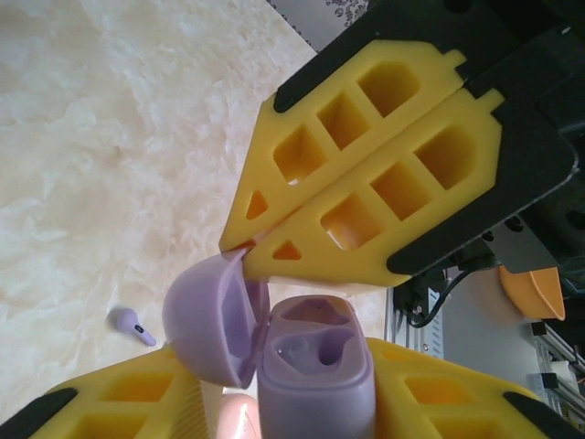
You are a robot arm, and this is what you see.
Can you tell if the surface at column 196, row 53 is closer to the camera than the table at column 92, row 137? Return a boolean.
False

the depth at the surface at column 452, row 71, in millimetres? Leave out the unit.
71

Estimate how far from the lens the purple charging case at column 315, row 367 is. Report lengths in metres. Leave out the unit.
0.065

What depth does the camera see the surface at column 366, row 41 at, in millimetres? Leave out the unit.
76

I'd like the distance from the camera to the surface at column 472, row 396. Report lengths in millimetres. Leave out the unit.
62

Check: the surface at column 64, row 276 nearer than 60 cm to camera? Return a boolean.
True

